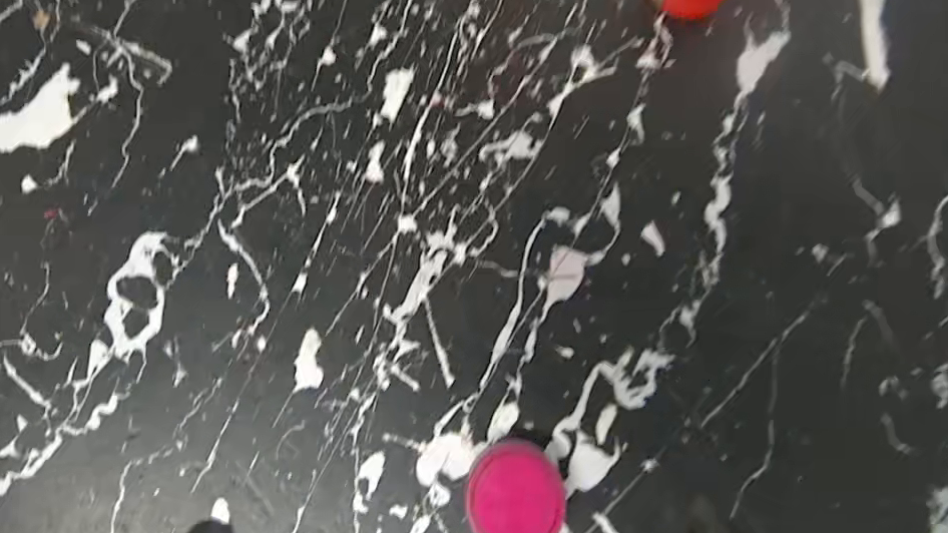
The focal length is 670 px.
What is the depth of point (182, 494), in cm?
23.4
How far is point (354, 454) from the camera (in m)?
0.235
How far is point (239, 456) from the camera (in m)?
0.237
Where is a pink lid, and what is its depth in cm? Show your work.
Location: (516, 495)
Opposite edges: (466, 499), (564, 499)
Size in pixels = 564 - 466 = 98 px
True size ≈ 3.2 cm
Distance = focal length × true size / size in pixels = 670 × 3.2 / 98 = 21.9 cm
